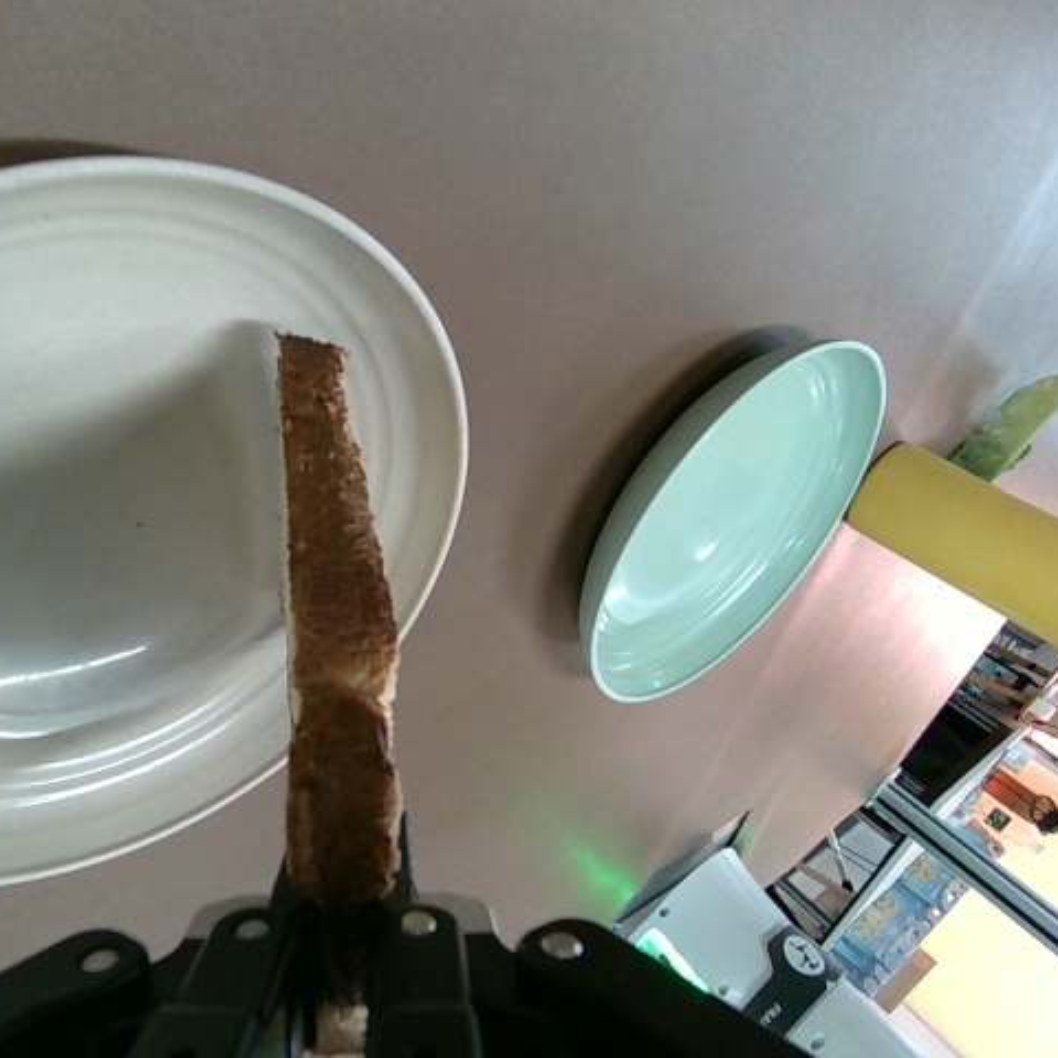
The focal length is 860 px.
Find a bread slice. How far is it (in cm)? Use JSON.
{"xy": [344, 792], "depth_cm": 13.0}
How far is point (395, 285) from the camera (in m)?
0.208
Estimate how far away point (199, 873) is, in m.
0.339
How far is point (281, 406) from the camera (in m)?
0.184
